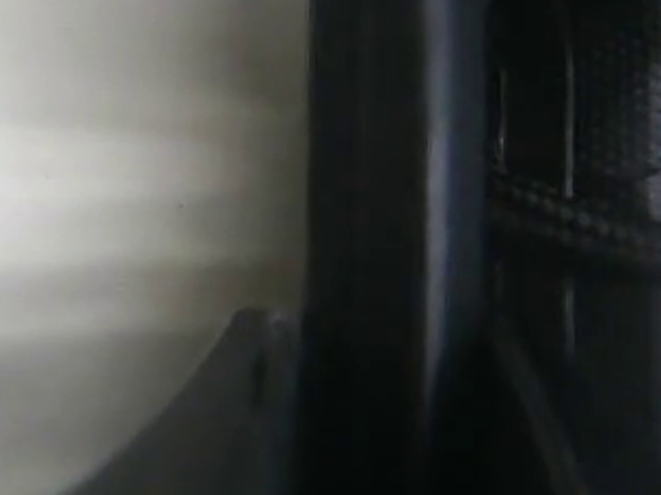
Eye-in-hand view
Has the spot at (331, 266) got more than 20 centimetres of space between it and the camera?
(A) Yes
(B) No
B
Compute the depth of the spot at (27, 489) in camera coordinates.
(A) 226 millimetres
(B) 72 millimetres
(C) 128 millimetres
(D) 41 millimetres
A
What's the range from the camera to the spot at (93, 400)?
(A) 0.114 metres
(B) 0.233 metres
B
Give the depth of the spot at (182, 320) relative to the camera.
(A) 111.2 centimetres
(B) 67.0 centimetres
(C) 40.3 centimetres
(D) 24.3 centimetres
D
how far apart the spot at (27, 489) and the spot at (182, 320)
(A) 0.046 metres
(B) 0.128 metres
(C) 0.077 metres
A
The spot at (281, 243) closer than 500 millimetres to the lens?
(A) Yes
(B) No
A
